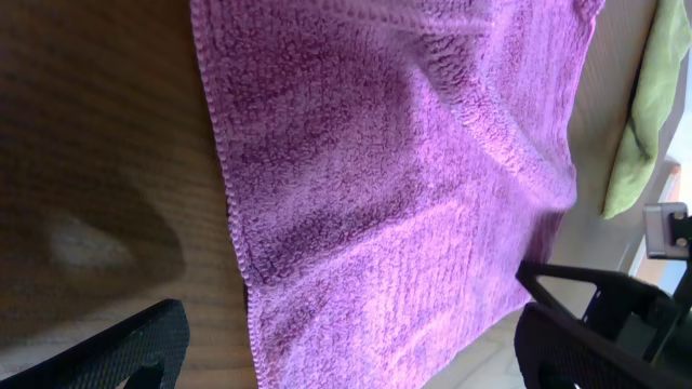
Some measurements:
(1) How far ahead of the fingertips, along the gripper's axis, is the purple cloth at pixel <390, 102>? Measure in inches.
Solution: Looks like 3.0 in.
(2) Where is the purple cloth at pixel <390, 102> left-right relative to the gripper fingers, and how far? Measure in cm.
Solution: Best guess: 1.8 cm to the right.
